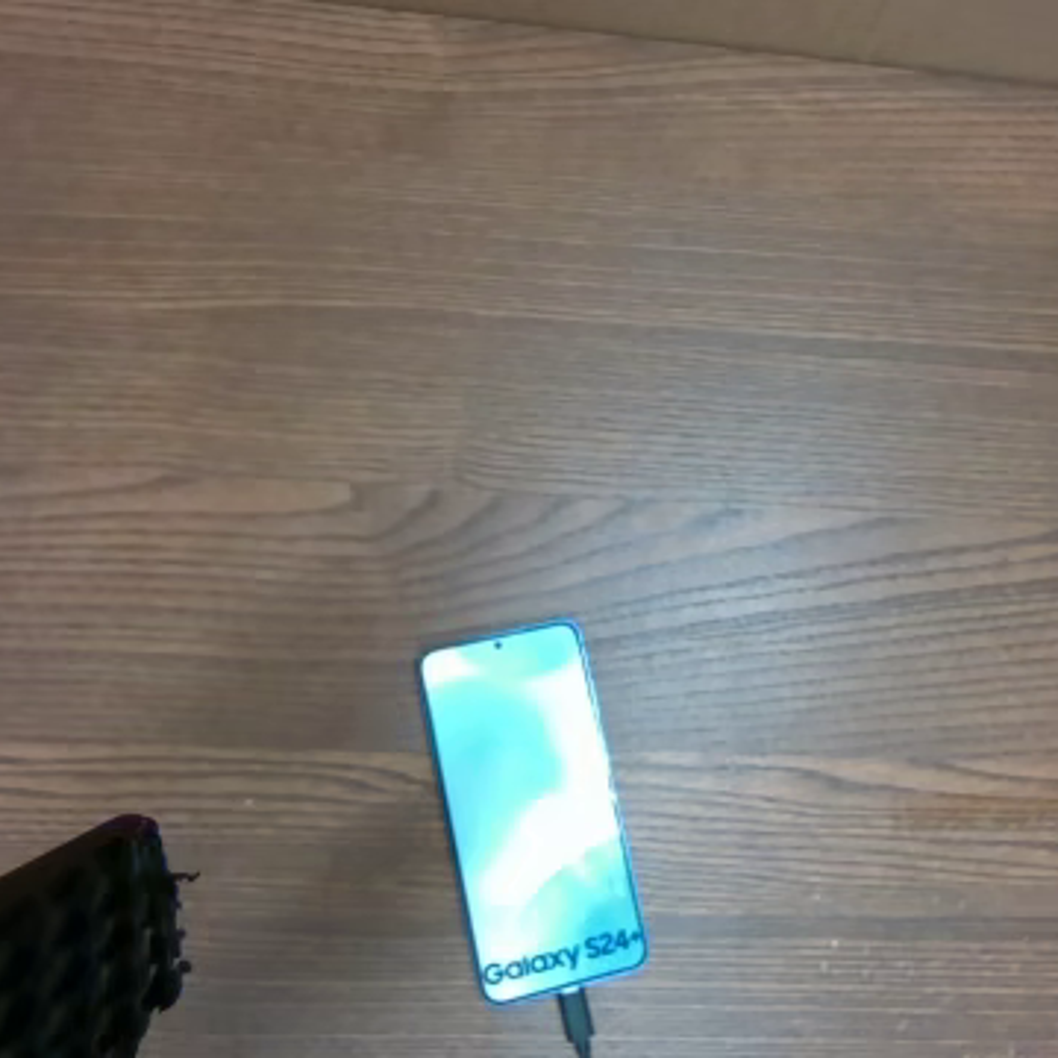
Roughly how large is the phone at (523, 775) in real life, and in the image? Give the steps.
Physical span: about 15.8 cm
Endpoints: (494, 635), (568, 988)
Span in pixels = sqrt((568 - 494)^2 + (988 - 635)^2) = 361 px
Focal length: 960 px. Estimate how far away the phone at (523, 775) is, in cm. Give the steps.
Depth = focal length * physical span / span in pixels = 960 * 15.8 / 361 = 42.0 cm
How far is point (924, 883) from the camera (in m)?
0.45
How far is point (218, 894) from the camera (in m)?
0.41
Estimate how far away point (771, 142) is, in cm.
51.3
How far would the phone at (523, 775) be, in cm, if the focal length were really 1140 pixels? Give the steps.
Depth = focal length * physical span / span in pixels = 1140 * 15.8 / 361 = 49.9 cm
